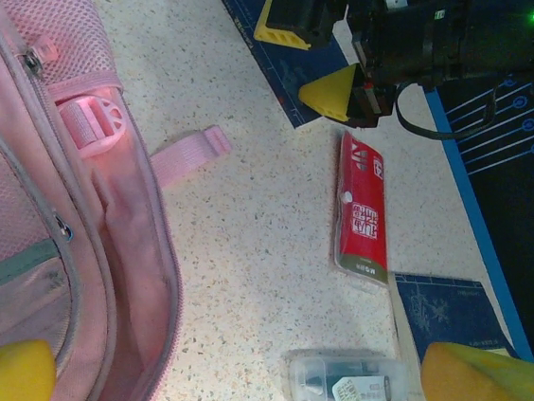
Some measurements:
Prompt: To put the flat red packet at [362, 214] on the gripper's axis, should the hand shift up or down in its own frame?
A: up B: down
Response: B

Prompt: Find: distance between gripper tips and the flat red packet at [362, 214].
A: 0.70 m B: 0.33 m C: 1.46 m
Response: B

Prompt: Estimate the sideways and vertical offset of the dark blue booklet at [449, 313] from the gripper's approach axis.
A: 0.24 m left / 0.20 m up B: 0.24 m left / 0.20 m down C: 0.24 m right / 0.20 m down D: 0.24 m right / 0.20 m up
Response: C

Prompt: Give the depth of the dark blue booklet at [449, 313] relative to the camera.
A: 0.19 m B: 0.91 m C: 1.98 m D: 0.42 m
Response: D

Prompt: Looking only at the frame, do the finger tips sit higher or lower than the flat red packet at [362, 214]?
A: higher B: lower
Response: B

